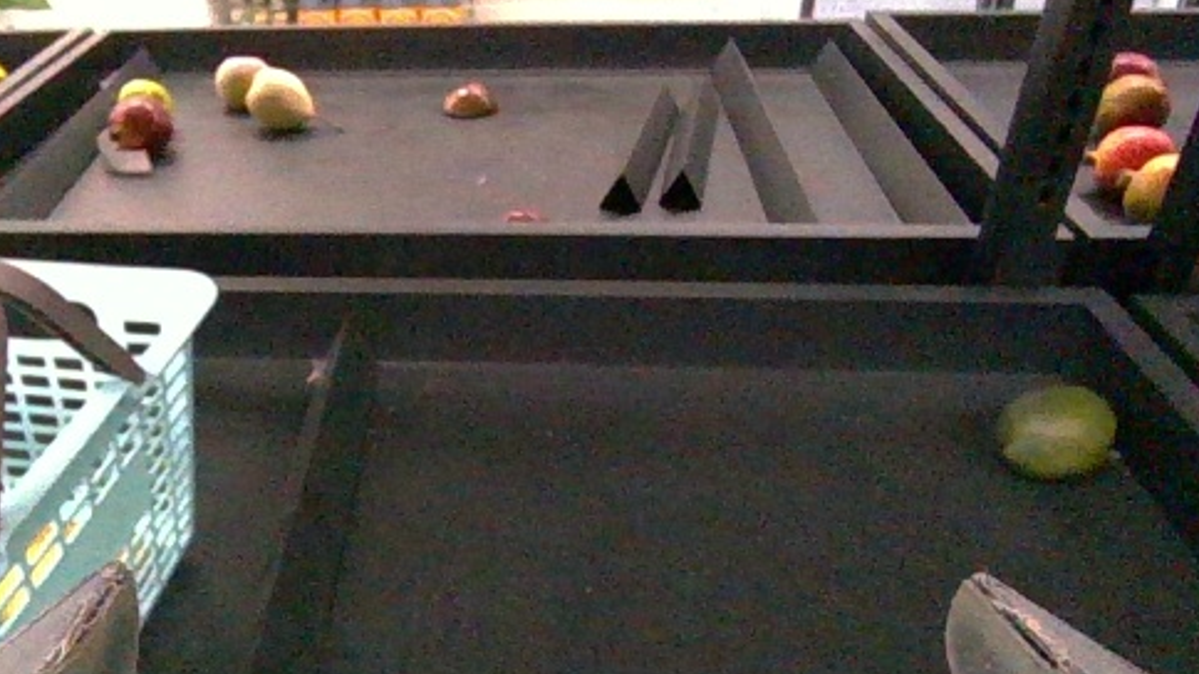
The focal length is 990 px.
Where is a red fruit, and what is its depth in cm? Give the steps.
Position in the image: (154, 125)
Endpoints: (110, 116), (173, 131)
Apparent size = sqrt((173 - 110)**2 + (131 - 116)**2) = 65 px
Real size ~ 7.4 cm
Distance = focal length * real size / apparent size = 990 * 7.4 / 65 = 112.7 cm
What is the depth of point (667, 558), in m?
0.673
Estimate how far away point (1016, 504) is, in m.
0.710
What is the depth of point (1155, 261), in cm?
81.5
